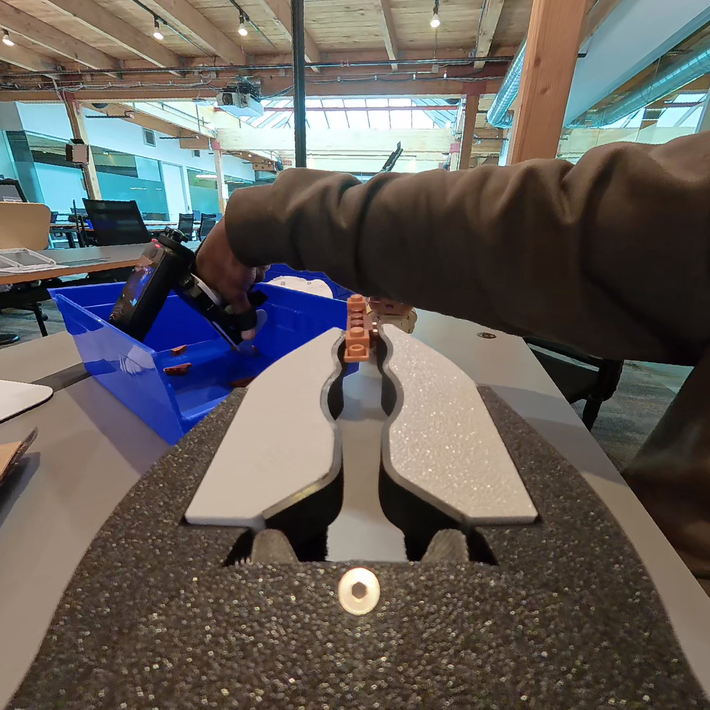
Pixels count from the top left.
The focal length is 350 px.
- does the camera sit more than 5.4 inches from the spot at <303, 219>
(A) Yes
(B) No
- A
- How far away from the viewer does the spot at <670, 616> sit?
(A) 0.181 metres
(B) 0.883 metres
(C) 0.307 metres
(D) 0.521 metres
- A
